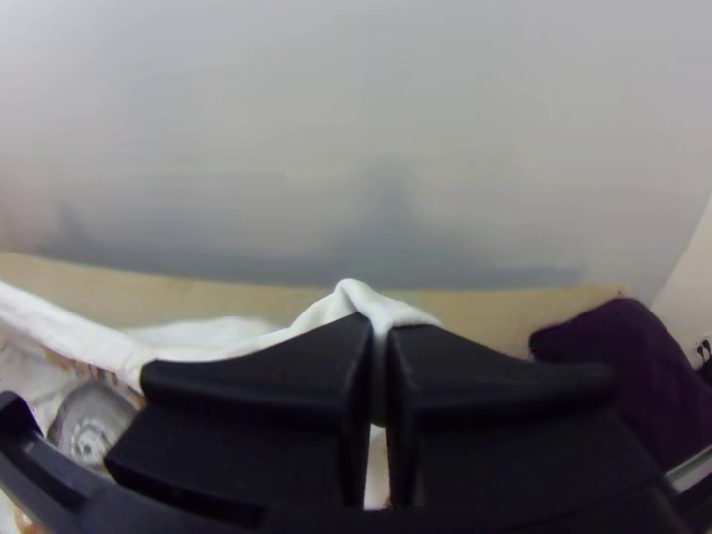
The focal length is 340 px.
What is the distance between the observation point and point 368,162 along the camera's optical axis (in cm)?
42.5

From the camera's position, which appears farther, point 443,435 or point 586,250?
point 586,250

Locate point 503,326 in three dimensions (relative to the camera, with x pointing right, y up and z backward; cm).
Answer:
(16.2, -7.0, -34.8)

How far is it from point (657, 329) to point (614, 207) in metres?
0.277

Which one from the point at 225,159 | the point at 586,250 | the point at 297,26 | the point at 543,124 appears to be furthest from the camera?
the point at 586,250

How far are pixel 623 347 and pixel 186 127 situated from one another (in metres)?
0.579

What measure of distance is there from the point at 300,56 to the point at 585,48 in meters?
0.359

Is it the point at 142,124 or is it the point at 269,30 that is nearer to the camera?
the point at 269,30

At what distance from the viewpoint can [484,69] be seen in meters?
0.328

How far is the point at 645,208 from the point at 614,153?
0.486 feet

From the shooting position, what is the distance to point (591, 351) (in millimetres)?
251

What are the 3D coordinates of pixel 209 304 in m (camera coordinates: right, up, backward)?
(-0.177, -0.048, -0.382)

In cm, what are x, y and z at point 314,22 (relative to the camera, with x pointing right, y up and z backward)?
(-5.2, 27.3, -30.9)

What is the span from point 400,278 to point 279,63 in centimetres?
37.0

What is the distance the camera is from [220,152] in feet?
1.403

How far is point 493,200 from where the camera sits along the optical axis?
445mm

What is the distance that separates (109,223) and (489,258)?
0.695 m

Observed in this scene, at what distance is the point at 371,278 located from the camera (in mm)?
554

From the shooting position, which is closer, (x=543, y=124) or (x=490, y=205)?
(x=543, y=124)

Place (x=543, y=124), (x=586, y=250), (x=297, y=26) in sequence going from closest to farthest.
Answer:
(x=297, y=26)
(x=543, y=124)
(x=586, y=250)

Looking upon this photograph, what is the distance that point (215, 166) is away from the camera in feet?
1.451

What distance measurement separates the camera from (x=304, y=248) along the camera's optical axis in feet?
1.723

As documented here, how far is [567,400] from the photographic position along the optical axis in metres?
0.041
